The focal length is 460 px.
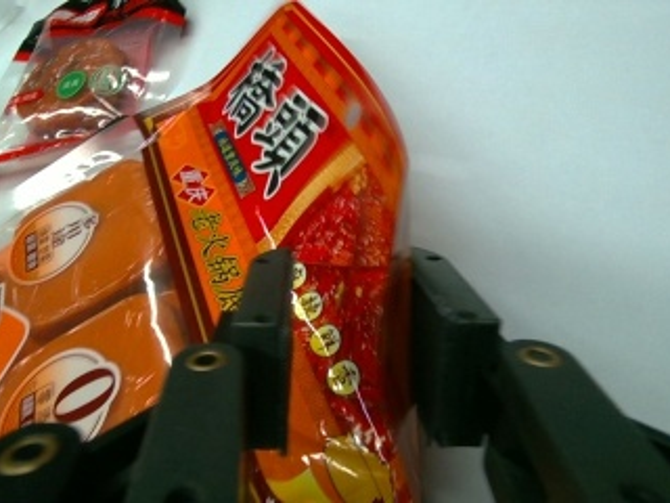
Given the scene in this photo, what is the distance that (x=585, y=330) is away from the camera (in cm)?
11.7

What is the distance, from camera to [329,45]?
6.54 inches

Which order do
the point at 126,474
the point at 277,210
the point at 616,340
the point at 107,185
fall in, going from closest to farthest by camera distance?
the point at 126,474
the point at 616,340
the point at 277,210
the point at 107,185

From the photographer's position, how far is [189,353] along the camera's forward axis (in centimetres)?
6.8

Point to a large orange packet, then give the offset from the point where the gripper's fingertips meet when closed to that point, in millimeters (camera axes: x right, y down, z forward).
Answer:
[72,263], offset (-90, -3, 36)

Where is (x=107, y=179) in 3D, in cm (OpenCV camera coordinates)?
(-8.8, -2.8, 17.0)

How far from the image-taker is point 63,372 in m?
0.123

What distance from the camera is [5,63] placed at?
0.312 metres

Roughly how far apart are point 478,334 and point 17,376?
129mm

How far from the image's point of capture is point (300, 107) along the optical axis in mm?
163

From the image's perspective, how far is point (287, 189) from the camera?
149mm

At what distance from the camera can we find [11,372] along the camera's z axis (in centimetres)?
12.8

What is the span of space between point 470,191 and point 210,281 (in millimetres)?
86

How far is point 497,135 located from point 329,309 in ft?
0.295

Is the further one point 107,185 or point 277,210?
point 107,185

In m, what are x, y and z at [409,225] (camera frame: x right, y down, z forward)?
(0.023, -0.008, 0.144)

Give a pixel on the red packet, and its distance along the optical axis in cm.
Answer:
(302, 135), 15.7 cm

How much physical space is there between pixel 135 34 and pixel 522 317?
0.778 ft

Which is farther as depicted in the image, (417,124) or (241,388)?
(417,124)
